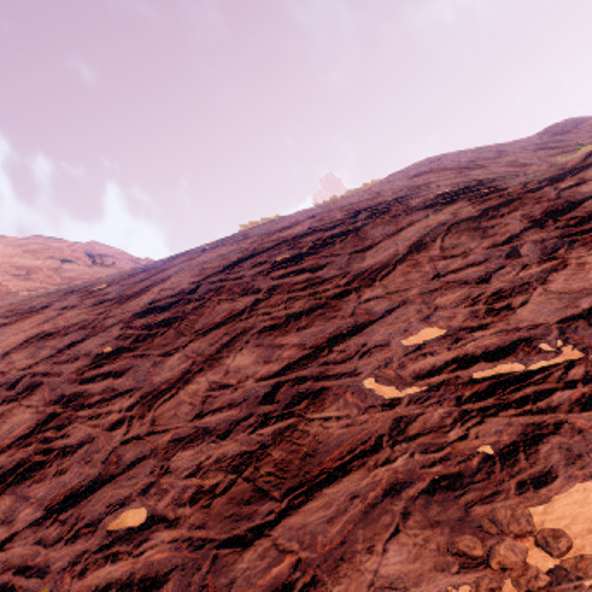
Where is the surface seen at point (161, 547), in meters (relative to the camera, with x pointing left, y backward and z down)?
(0.97, -3.79, 1.82)

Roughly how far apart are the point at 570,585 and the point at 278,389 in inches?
135

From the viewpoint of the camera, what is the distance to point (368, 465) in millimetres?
3659

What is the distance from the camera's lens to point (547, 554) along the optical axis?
7.68ft

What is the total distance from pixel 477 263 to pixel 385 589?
429 cm

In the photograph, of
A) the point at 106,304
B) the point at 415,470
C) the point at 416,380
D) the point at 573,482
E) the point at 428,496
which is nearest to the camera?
the point at 573,482

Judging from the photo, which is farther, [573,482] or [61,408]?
[61,408]

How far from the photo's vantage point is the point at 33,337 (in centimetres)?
971

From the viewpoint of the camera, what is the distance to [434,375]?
440 centimetres

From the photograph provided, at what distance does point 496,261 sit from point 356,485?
3436 millimetres

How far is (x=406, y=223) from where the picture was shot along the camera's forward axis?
8.21 m

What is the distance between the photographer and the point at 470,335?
4.76 m

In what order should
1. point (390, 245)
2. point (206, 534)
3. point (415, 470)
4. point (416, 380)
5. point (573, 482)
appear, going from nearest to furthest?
point (573, 482)
point (415, 470)
point (206, 534)
point (416, 380)
point (390, 245)

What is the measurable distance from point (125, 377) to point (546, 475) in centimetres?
539

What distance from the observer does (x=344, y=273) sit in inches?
287

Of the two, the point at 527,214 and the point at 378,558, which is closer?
the point at 378,558

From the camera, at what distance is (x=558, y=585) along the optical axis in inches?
83.7

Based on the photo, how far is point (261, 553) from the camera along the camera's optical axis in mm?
3281

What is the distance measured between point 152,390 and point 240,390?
4.41 ft

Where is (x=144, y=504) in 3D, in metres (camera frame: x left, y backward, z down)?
(1.26, -4.40, 1.74)

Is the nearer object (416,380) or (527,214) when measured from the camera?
(416,380)

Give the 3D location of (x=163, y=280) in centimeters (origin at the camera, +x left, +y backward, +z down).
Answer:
(245, -1015, -23)

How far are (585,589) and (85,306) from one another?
9831 millimetres
